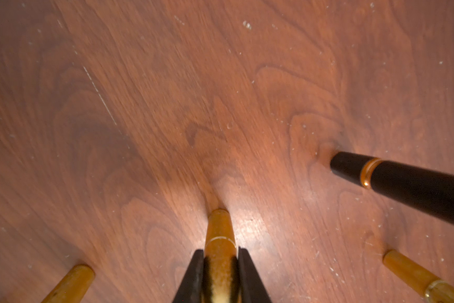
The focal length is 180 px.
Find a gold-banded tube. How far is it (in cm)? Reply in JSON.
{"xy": [220, 283], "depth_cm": 7.0}
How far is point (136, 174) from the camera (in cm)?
12.5
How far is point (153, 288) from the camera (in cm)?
14.3
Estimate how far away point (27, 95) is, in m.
0.11
